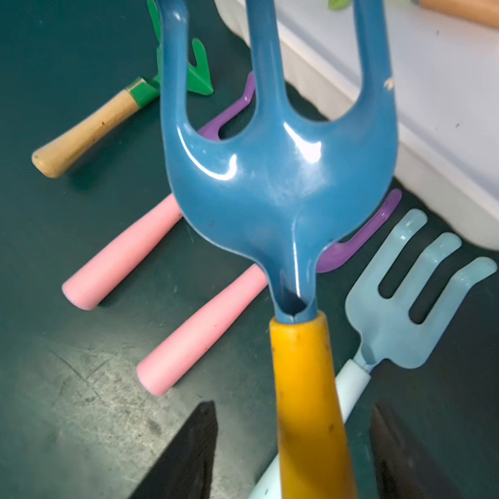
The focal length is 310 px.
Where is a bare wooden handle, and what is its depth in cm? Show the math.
Location: (58, 155)
Edge pixels: (39, 169), (136, 101)
Apparent size = sqrt((136 - 39)^2 + (169 - 101)^2) = 118 px
True size: about 9.0 cm
Depth = focal length * true size / apparent size = 310 * 9.0 / 118 = 23.6 cm
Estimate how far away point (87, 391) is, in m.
0.224
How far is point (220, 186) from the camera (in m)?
0.101
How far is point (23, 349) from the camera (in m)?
0.234
